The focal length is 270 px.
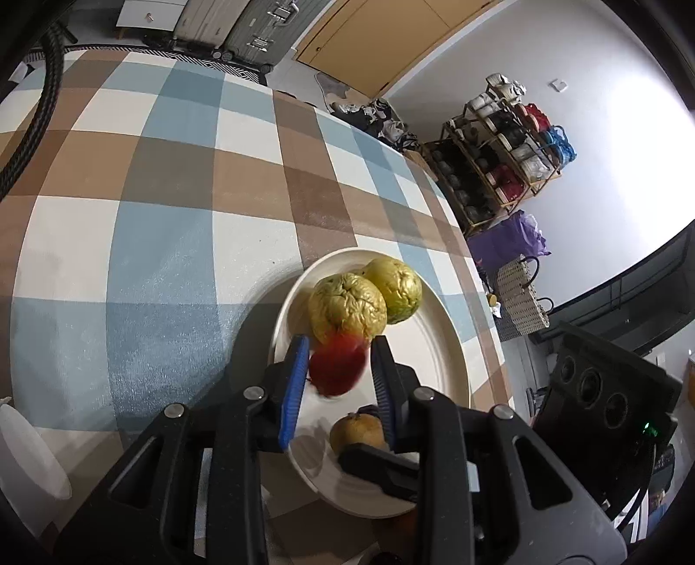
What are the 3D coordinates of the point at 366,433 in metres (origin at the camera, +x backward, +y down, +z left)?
(-0.107, 0.073, -0.012)

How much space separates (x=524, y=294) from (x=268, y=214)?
1.15m

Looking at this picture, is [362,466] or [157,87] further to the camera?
[157,87]

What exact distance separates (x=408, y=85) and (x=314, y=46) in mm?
1014

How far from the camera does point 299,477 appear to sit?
0.423 ft

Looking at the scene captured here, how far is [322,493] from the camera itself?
11.1cm

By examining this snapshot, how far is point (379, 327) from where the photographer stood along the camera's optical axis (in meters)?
0.16

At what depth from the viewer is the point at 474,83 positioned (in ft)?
5.28

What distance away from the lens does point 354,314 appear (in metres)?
0.15

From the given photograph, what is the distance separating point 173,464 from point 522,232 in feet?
5.18

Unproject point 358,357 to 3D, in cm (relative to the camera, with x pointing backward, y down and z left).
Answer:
(-13.9, 4.5, -1.0)

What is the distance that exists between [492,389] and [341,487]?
30.8 centimetres

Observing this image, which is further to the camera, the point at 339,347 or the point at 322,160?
the point at 322,160

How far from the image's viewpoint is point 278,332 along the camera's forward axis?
0.15 meters

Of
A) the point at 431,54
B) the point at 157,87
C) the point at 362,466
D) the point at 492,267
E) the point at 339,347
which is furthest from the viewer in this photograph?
the point at 431,54

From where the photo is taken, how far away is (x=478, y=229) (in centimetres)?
152.3

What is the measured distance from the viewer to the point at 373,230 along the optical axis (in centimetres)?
29.1

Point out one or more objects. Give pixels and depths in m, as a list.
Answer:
- brown fruit [358,430]: 0.107 m
- red fruit [338,367]: 0.135 m
- wrinkled yellow fruit [347,306]: 0.147 m
- checked tablecloth [173,195]: 0.155 m
